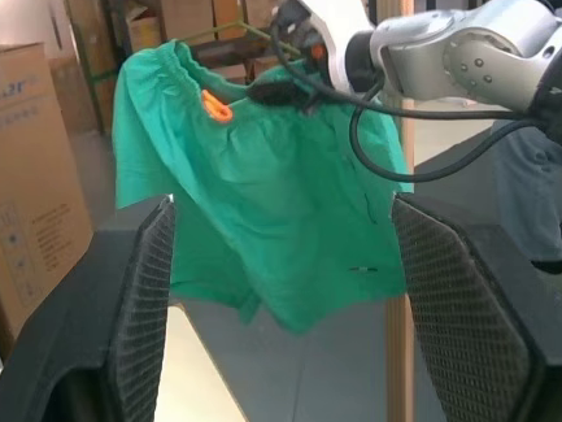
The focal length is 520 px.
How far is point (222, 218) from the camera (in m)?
0.484
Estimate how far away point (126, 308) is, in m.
0.068
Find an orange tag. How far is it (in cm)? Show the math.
Pixel: (218, 111)
Endpoints: (201, 98), (230, 119)
Size in pixels = √((230 − 201)² + (119 − 98)²) = 36 px
Real size ≈ 3.2 cm
Depth = focal length × real size / size in pixels = 520 × 3.2 / 36 = 46.2 cm
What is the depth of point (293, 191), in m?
0.474
